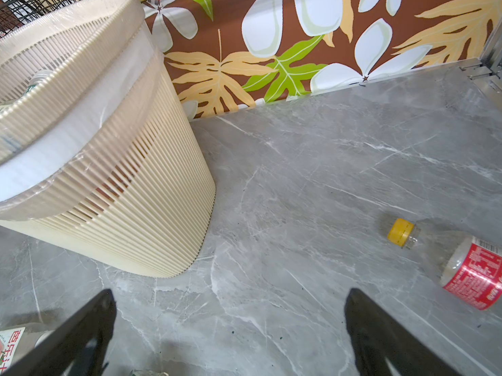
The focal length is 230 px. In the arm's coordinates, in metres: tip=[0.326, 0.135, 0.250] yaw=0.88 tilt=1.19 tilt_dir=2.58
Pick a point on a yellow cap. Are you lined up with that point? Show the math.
Yellow cap: pixel (401, 232)
Where the gripper would land if it went straight down: (290, 354)
Error right in the image ≈ 0.150 m
Error up in the image ≈ 0.104 m
Image right, in the arm's axes = (cos(yaw), sin(yaw)) = (cos(0.88), sin(0.88)) = (0.637, 0.771)
Image up, in the arm's axes = (-sin(yaw), cos(yaw)) = (-0.771, 0.637)
Move = error right · image right + error up · image up = 0.150 · (0.637, 0.771) + 0.104 · (-0.771, 0.637) = (0.015, 0.182) m
Target = tip + move = (0.326, 0.135) + (0.015, 0.182) = (0.341, 0.317) m
Distance to move = √(0.015² + 0.182²) = 0.183 m
Lined up (within 0.02 m)? 0.183 ≥ 0.02, so no
